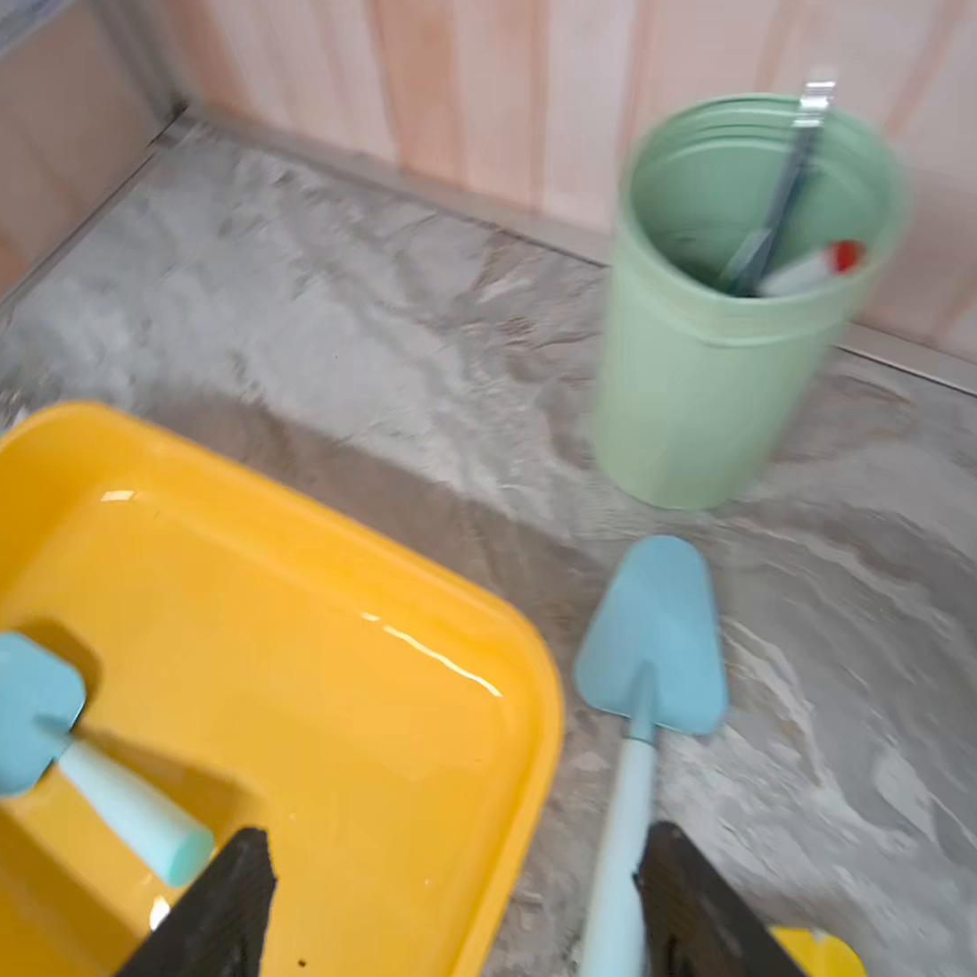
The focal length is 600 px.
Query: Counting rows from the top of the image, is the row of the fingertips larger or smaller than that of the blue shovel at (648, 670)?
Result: Larger.
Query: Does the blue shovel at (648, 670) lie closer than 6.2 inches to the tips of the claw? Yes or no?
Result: No.
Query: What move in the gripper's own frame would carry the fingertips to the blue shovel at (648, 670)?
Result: Right 3.5 inches, then down 4.5 inches, then forward 7.2 inches.
